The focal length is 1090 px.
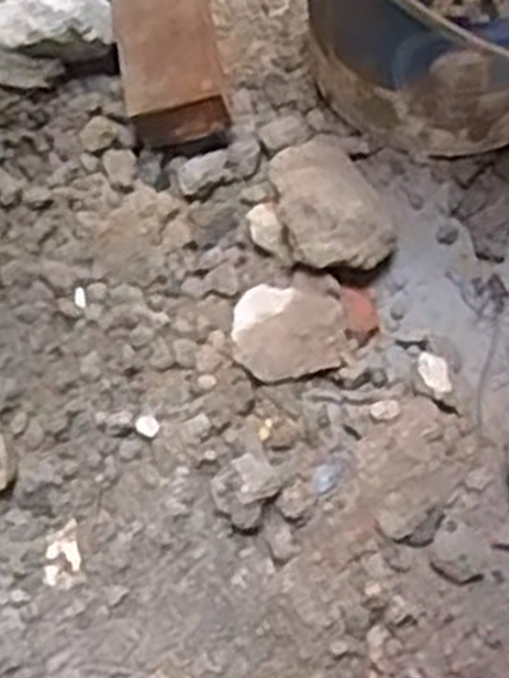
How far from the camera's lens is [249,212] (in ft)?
2.117

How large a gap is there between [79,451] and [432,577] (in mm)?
199

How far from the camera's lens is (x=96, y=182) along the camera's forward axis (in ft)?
2.178

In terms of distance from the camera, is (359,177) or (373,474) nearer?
(373,474)

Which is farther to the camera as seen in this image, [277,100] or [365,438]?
[277,100]

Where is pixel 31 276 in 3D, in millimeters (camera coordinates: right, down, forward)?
(-128, -37, 637)

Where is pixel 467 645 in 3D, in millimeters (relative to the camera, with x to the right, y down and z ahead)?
(107, 153, 554)

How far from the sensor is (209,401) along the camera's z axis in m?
0.601

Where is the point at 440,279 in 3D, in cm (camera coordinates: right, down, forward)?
(11.1, -3.6, 64.7)

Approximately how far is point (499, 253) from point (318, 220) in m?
0.126

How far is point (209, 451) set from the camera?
23.23 inches

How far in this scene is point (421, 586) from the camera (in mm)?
561

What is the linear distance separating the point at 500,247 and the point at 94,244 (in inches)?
9.63

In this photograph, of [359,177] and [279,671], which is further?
[359,177]

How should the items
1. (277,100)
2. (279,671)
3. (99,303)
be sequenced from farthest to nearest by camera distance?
(277,100)
(99,303)
(279,671)

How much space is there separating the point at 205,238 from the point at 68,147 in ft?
0.341

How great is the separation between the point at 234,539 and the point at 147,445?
6.9 cm

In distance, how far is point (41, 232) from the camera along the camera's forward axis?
2.128ft

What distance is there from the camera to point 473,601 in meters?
0.562

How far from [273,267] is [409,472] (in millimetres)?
150

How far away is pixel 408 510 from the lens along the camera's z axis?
57.3 centimetres

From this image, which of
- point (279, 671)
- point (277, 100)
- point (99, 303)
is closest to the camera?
point (279, 671)

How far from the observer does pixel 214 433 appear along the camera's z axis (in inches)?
23.41
